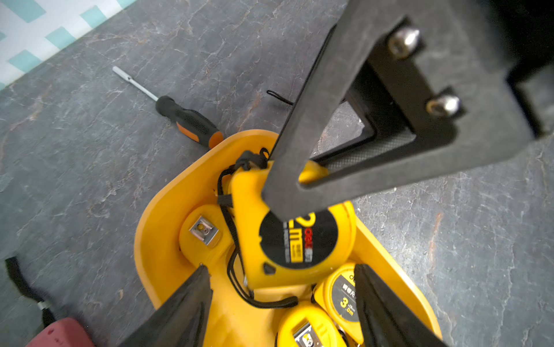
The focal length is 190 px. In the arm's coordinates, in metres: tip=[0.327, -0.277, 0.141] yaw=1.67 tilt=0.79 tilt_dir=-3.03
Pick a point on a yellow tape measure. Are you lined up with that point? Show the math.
Yellow tape measure: at (294, 240)
Where the gripper would land if lowered straight down: (280, 277)
Error right in the picture ≈ 0.006 m
Error up in the picture ≈ 0.018 m
Picture right, in the arm's axes = (cos(yaw), sin(yaw)) = (cos(1.67), sin(1.67)) = (-0.099, 0.995)
Picture up, in the arm's axes = (-sin(yaw), cos(yaw)) = (-0.995, -0.099)
Move = error right × picture right + error up × picture up = 0.006 × (-0.099, 0.995) + 0.018 × (-0.995, -0.099) = (-0.019, 0.004) m
New position = tip + move = (0.327, -0.277) + (-0.019, 0.004) = (0.308, -0.273) m
Distance to move = √((-0.019)² + 0.004²) = 0.019 m
Lined up (within 0.02 m)? 0.019 < 0.02, so yes
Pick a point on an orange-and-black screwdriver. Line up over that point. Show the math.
Orange-and-black screwdriver: at (185, 119)
Where the gripper would land if lowered straight down: (280, 277)
Error right in the picture ≈ -0.114 m
Error up in the picture ≈ 0.142 m
Picture right, in the arm's axes = (cos(yaw), sin(yaw)) = (cos(1.67), sin(1.67)) = (-0.099, 0.995)
Picture up, in the arm's axes = (-sin(yaw), cos(yaw)) = (-0.995, -0.099)
Move = error right × picture right + error up × picture up = -0.114 × (-0.099, 0.995) + 0.142 × (-0.995, -0.099) = (-0.130, -0.127) m
New position = tip + move = (0.327, -0.277) + (-0.130, -0.127) = (0.197, -0.404) m
Distance to move = √((-0.130)² + (-0.127)²) = 0.182 m
Lined up already (within 0.02 m)? 0.182 ≥ 0.02, so no
